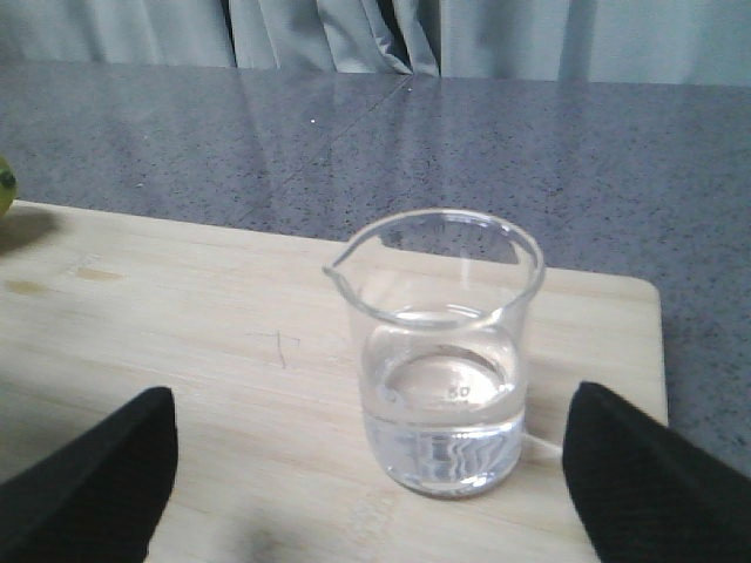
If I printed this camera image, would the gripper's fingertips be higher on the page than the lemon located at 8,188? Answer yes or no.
No
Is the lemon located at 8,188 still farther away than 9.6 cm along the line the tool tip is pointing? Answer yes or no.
Yes
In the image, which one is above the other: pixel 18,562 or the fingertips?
The fingertips
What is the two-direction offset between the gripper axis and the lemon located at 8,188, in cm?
left: 17.3, then up: 1.1
